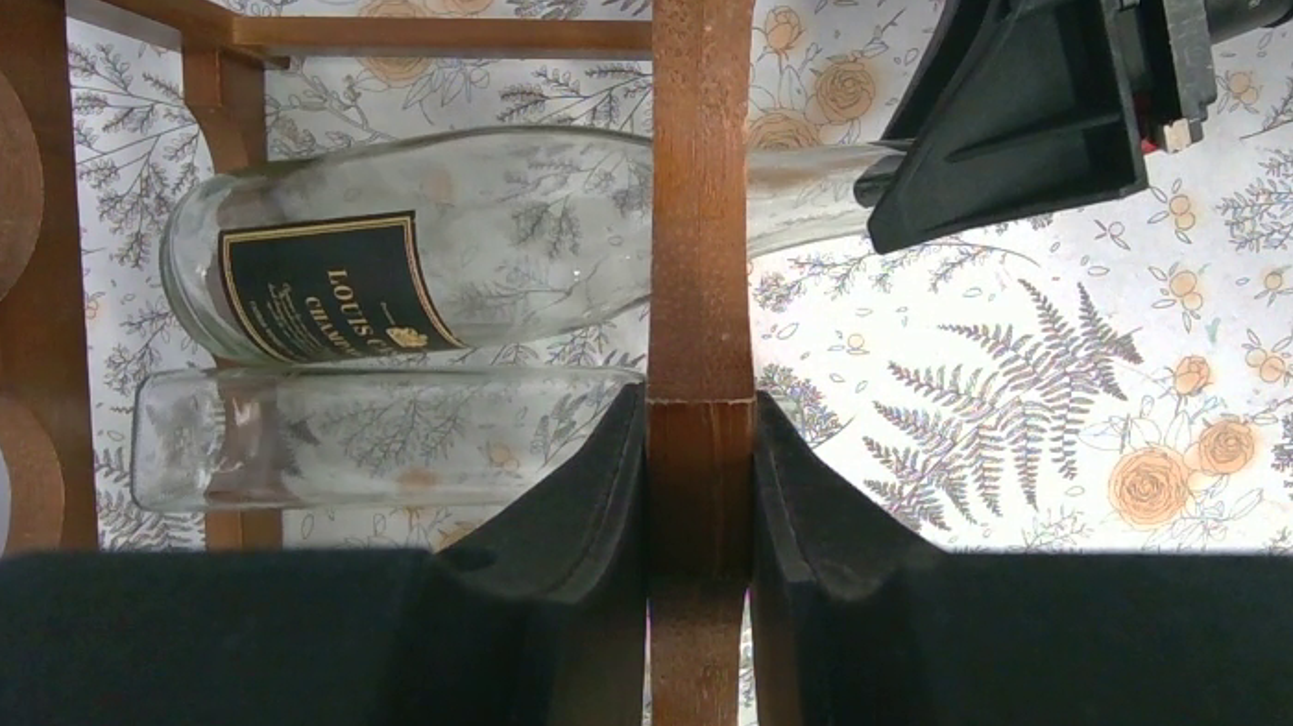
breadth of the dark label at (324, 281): 3 inches
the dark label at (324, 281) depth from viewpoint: 11 inches
